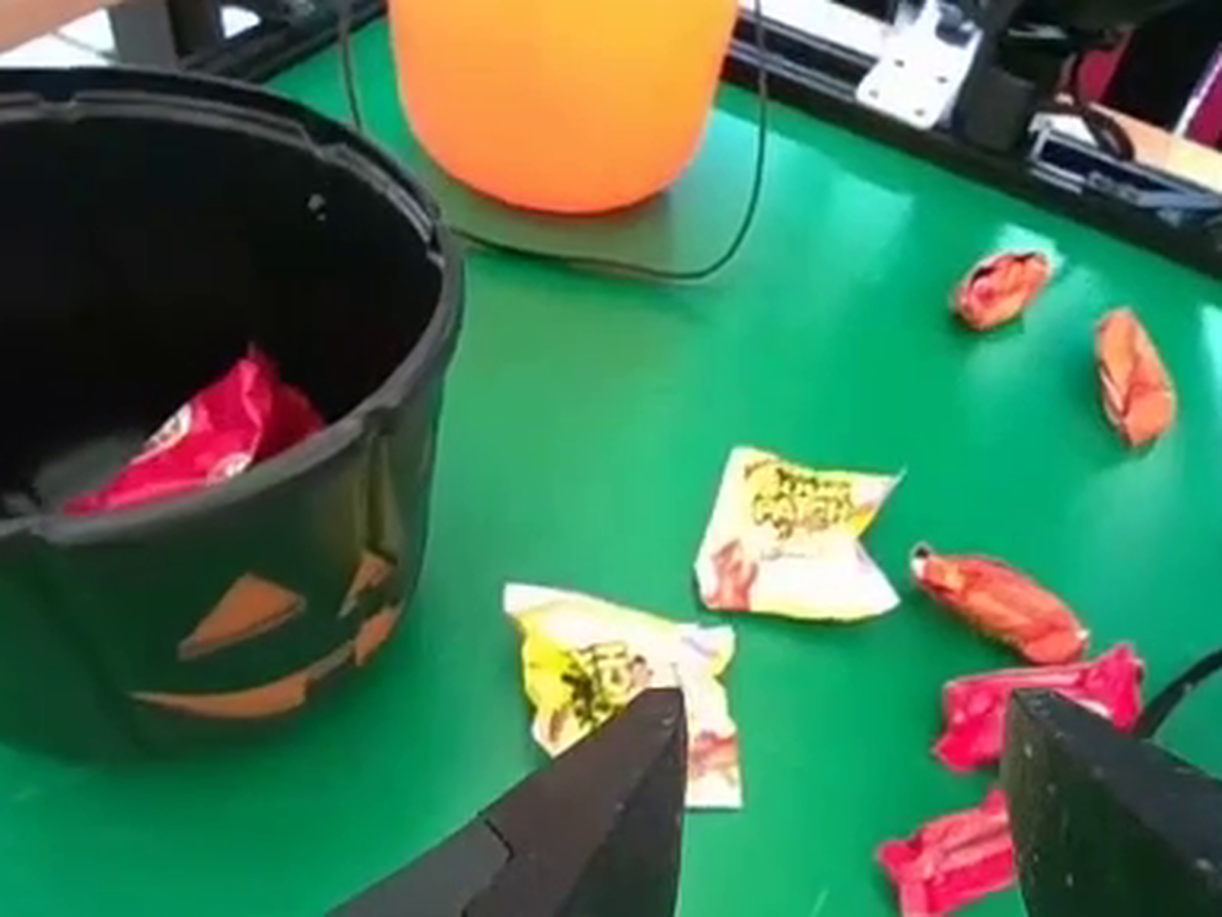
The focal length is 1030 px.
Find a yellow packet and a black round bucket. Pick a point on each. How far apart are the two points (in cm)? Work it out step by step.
Yellow packet: pixel (781, 565), depth ~ 38.0 cm
Black round bucket: pixel (1, 246), depth ~ 29.9 cm
Offset across the image ~ 25.2 cm
Depth offset = 38.0 - 29.9 = 8.1 cm
Distance = sqrt(offset across the image**2 + depth offset**2) = sqrt(25.2**2 + 8.1**2) = 26.5 cm
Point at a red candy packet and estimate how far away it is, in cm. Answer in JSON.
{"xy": [243, 421], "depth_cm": 32.6}
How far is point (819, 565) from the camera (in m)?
0.380
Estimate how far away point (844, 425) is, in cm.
45.8
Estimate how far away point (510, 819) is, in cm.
7.5
